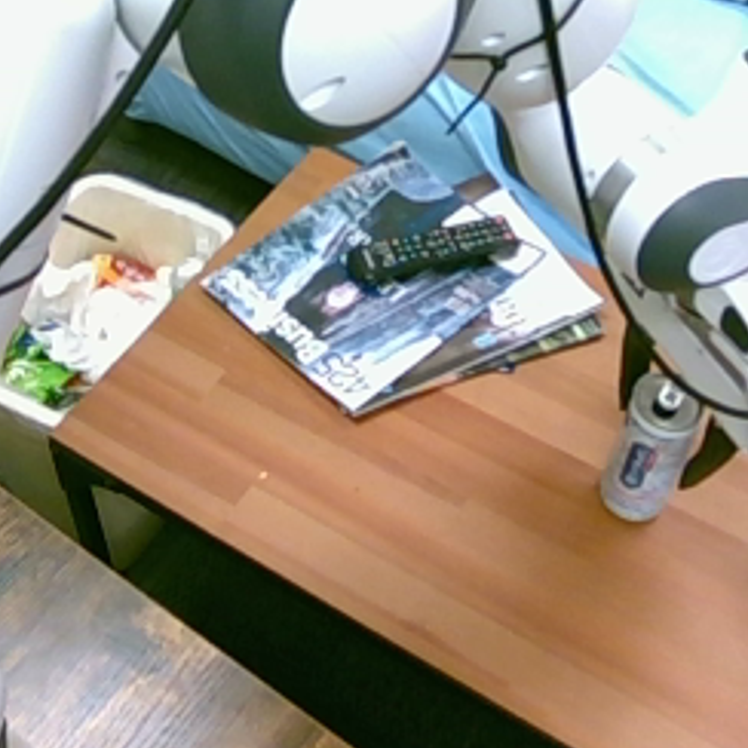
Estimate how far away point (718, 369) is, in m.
0.831
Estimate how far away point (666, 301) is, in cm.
88.2
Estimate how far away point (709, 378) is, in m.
0.843
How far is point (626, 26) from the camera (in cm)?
54.5
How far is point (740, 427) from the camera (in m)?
0.817
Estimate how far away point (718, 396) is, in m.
0.836
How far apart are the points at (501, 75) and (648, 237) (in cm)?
21.0
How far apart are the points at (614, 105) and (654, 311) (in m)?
0.219
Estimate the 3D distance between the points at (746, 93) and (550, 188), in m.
0.129
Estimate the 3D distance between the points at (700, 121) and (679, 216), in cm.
6.8
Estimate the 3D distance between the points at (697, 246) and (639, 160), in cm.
6.1
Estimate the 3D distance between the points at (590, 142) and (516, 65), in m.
0.222
